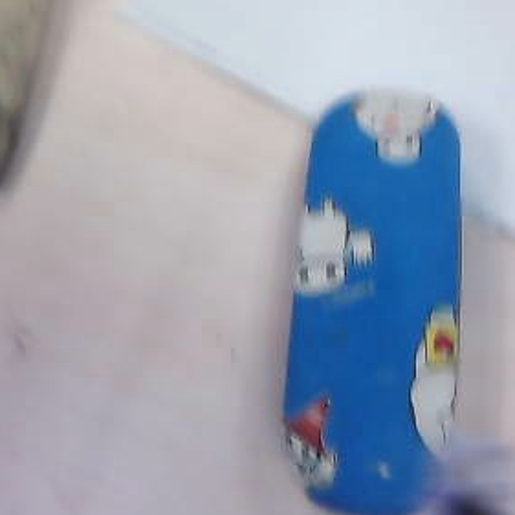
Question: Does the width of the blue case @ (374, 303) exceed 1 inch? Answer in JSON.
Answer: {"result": true}

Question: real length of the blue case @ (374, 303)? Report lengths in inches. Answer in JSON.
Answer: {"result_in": 6.2}

